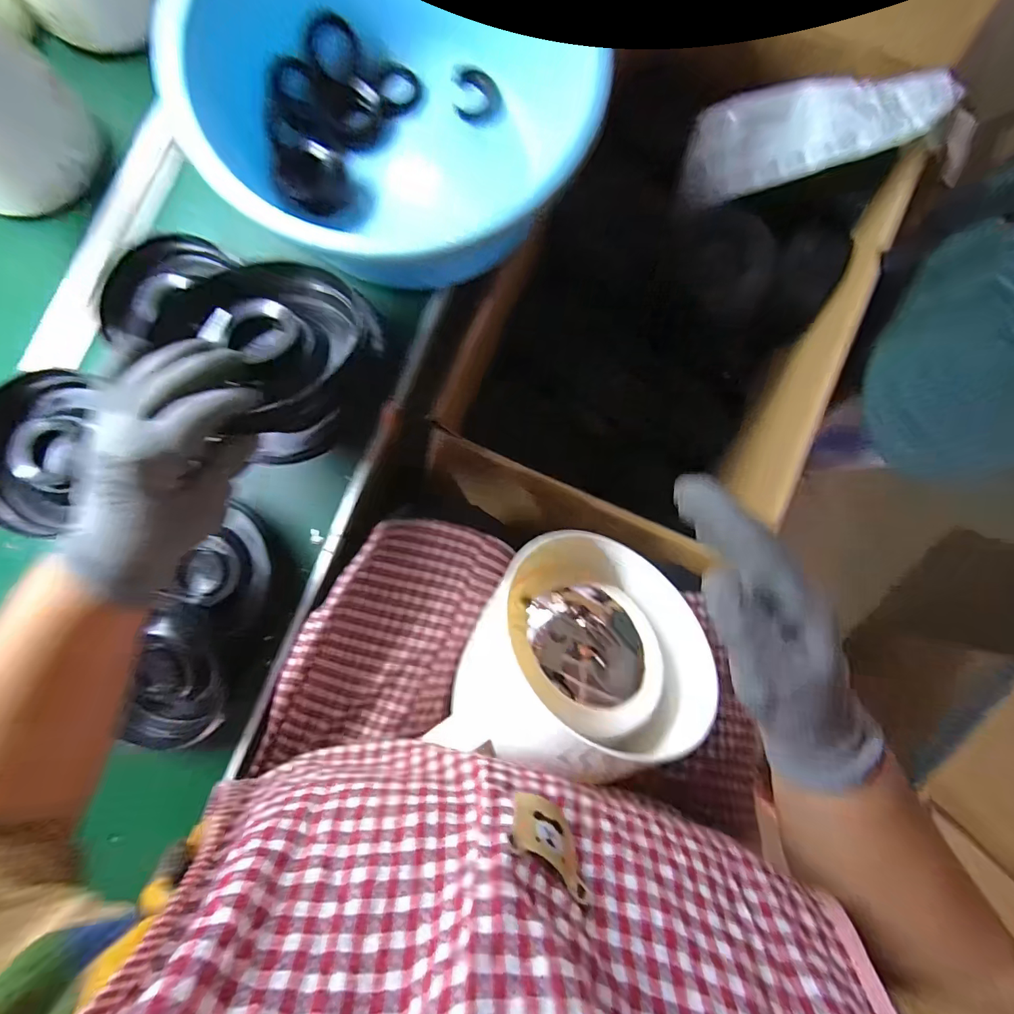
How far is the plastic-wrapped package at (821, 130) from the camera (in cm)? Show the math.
Endpoints: (680, 174), (962, 85)
Physical size: about 38.2 cm
Size in the image = sqrt((962 - 680)^2 + (174 - 85)^2) = 296 px
Focal length: about 450 px
Depth = focal length * physical size / size in the image = 450 * 38.2 / 296 = 58.1 cm
